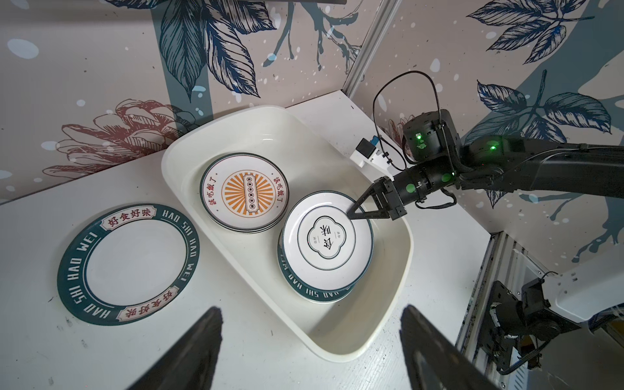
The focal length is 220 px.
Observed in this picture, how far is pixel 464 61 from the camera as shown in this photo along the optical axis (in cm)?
61.0

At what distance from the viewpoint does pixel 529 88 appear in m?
0.54

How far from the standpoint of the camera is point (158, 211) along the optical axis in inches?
15.76

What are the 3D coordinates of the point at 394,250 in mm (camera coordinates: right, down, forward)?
(185, 125, 485)

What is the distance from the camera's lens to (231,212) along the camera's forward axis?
438 mm

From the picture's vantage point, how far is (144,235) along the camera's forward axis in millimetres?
380

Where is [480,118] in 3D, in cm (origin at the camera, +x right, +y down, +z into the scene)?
(49.4, -19.6, 63.8)

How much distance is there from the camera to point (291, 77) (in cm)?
64.7

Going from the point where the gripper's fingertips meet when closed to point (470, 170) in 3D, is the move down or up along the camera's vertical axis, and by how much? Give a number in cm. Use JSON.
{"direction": "up", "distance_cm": 7.9}

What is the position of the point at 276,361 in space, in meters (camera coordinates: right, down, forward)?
(-0.055, 0.258, 0.354)

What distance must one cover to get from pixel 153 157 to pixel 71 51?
0.20 metres

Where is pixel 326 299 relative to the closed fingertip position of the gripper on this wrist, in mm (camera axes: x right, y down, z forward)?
(30, 137, 310)

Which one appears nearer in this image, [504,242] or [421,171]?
[421,171]

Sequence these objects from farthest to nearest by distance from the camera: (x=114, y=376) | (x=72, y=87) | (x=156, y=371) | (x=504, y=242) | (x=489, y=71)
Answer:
(x=504, y=242) → (x=489, y=71) → (x=72, y=87) → (x=114, y=376) → (x=156, y=371)

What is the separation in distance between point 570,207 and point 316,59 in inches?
31.67

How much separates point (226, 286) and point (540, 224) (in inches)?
34.56

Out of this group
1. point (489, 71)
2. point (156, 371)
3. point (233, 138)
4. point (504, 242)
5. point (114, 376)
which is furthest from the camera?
point (504, 242)

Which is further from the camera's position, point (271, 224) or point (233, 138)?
point (233, 138)

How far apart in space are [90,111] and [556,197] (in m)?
1.08

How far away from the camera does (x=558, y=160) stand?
11.35 inches

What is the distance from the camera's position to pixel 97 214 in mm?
378

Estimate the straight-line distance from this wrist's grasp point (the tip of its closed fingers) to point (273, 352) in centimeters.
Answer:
33.6

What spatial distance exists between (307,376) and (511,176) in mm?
421

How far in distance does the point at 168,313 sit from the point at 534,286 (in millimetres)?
689

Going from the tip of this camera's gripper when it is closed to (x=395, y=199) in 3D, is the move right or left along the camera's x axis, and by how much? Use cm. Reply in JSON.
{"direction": "right", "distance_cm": 14.7}

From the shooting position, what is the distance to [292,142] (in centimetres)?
57.6
